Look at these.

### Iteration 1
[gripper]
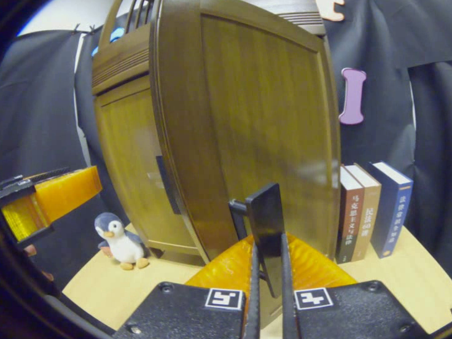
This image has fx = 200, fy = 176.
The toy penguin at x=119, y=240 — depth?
about 0.554 metres


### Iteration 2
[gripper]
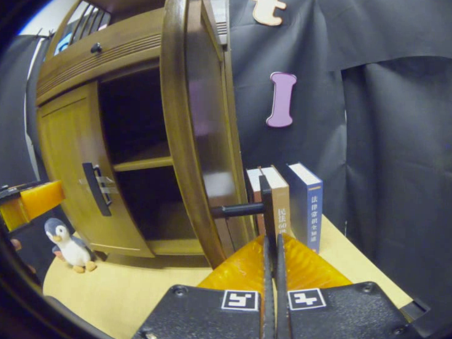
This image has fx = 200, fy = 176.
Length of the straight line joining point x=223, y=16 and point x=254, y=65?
about 0.632 metres

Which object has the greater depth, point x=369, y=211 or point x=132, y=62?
point x=369, y=211

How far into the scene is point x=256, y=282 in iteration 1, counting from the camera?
about 0.081 metres


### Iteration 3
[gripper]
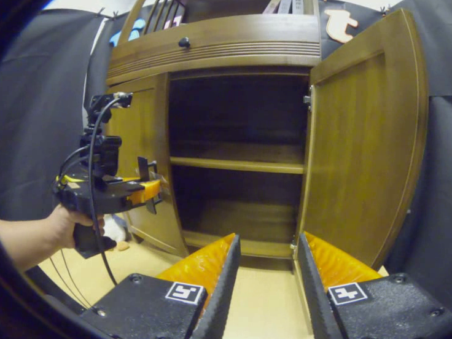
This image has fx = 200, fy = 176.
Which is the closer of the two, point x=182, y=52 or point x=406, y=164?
point x=406, y=164

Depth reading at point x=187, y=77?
about 0.370 metres

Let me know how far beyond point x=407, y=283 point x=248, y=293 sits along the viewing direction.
about 0.414 metres

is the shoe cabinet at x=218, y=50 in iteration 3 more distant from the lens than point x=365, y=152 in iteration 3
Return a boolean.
true


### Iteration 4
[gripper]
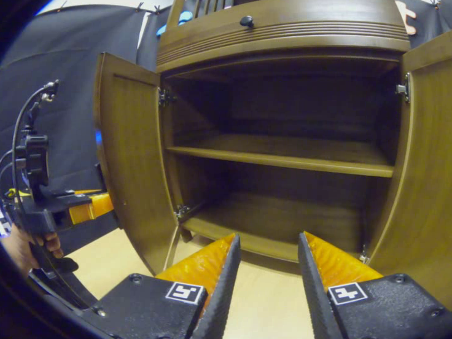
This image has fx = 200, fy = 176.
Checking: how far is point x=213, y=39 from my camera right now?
about 0.314 metres

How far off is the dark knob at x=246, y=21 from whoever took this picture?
about 0.253 metres

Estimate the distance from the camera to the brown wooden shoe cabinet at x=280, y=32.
about 0.242 metres


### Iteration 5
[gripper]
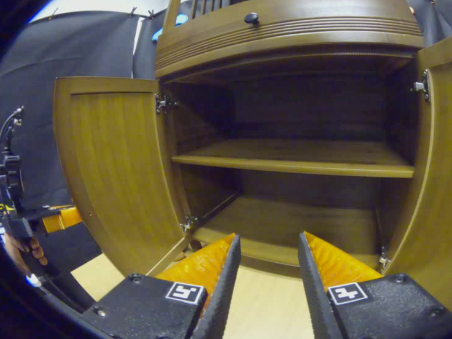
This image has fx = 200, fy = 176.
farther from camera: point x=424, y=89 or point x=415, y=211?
point x=415, y=211

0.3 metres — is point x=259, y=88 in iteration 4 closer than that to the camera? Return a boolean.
false

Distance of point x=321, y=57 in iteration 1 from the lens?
about 0.231 metres

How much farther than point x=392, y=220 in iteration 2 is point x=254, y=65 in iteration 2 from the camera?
about 0.303 metres

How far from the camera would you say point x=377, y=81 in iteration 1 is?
about 0.642 metres

